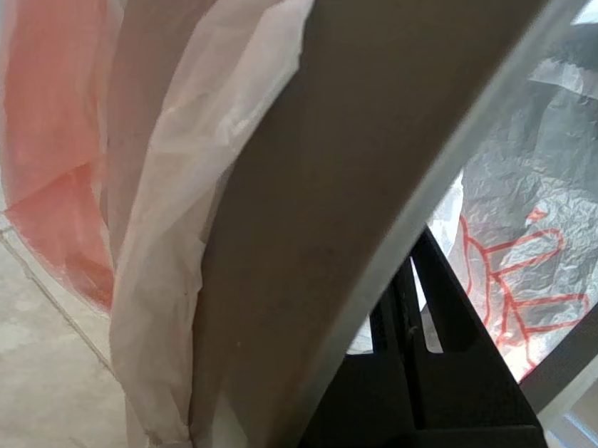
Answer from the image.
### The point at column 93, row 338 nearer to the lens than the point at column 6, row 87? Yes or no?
no

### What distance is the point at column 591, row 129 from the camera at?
roughly 19.6 cm

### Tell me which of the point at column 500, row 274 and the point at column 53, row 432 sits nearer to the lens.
the point at column 500, row 274

